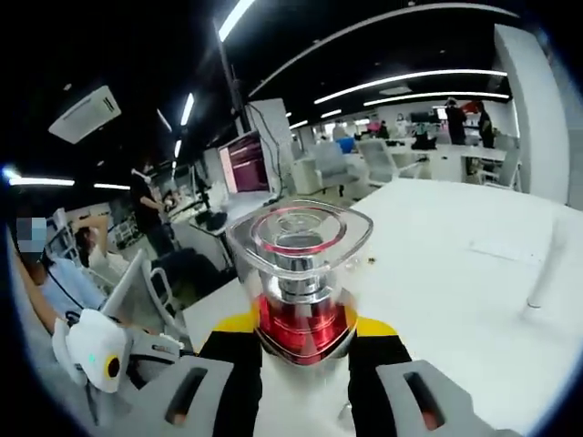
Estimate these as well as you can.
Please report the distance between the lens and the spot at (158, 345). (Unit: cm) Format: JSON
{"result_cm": 13.2}
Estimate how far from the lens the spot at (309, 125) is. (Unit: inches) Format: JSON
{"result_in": 194.9}
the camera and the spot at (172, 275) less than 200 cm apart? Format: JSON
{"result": true}
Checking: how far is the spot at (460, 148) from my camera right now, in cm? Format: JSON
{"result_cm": 184.6}
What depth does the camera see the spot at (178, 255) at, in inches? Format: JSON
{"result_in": 48.0}
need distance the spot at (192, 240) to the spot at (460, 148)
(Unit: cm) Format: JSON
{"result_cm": 339.8}
